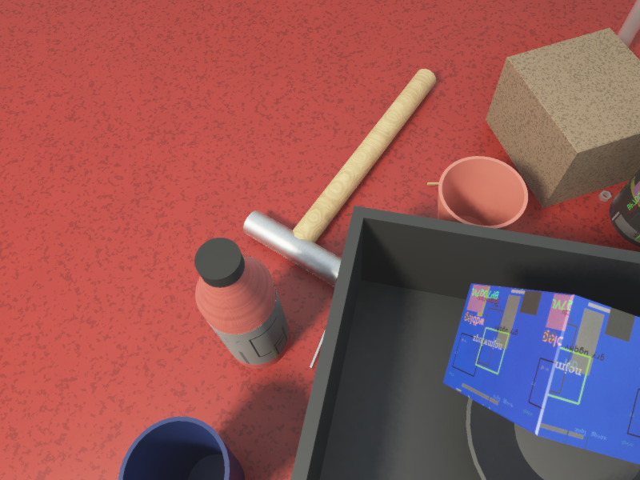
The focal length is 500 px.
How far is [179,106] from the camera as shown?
0.61m

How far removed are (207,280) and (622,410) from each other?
232 mm

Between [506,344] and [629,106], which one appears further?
[629,106]

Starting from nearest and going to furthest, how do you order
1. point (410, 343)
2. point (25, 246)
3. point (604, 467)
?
point (604, 467) < point (410, 343) < point (25, 246)

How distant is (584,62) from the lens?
19.07 inches

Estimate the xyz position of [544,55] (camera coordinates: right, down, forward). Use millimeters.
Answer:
(220, -181, 492)

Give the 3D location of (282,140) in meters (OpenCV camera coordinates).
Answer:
(-0.044, -0.115, 0.577)

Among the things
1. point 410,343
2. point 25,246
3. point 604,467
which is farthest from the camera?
point 25,246

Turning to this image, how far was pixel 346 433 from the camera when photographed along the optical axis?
1.377 feet

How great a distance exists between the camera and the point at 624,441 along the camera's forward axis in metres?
0.23

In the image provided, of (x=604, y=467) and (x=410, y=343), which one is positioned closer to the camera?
(x=604, y=467)

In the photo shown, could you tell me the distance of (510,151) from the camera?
1.775ft

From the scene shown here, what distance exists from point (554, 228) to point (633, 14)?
265mm

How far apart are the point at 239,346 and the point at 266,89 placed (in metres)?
0.35

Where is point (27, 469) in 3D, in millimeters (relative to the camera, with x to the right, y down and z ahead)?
(-246, 193, 423)

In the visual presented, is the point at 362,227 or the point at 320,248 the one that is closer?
the point at 362,227

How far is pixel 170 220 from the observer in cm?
53.3

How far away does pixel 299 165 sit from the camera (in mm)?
559

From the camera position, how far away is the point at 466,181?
18.55 inches

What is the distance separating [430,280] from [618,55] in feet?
0.95

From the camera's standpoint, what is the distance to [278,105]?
60.3 centimetres

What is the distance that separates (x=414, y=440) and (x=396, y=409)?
0.092 ft

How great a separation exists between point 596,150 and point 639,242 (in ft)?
0.35
